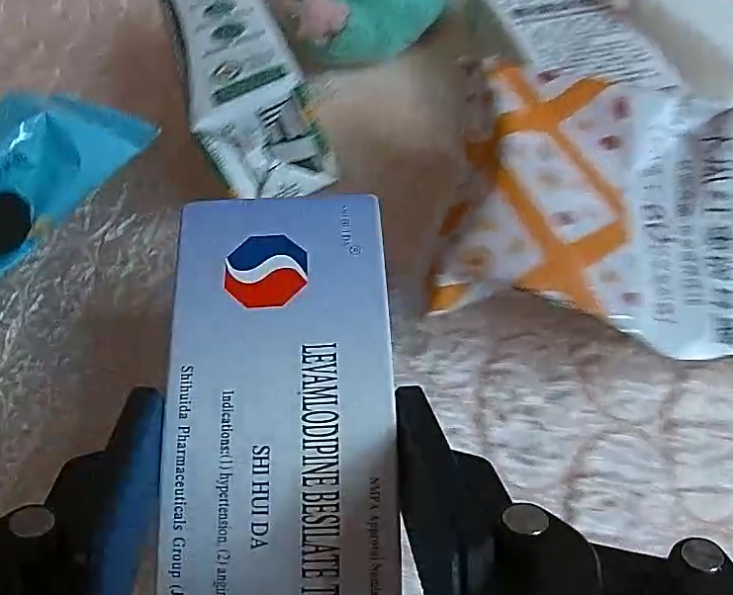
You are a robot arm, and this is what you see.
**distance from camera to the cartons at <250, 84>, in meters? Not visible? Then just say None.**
The camera is 0.166 m from the cartons at <250, 84>.

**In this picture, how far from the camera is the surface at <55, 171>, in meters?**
I'd say 0.154 m.

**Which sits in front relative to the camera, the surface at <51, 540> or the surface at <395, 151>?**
Closer: the surface at <51, 540>

